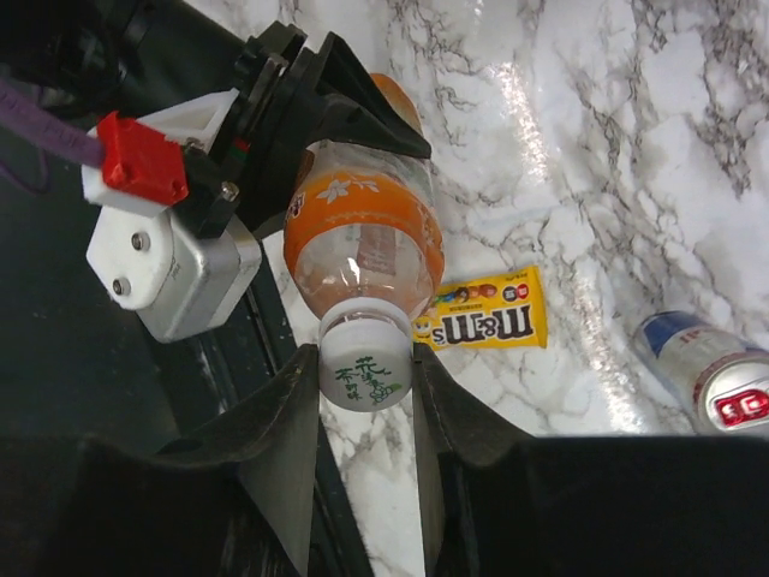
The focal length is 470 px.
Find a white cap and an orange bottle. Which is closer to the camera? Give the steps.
White cap: pixel (364, 351), depth ≈ 13.4 cm
Orange bottle: pixel (364, 243), depth ≈ 16.5 cm
Comparison: 13.4 < 16.5
Answer: white cap
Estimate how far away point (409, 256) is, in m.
0.168
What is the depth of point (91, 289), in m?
0.493
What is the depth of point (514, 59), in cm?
36.3
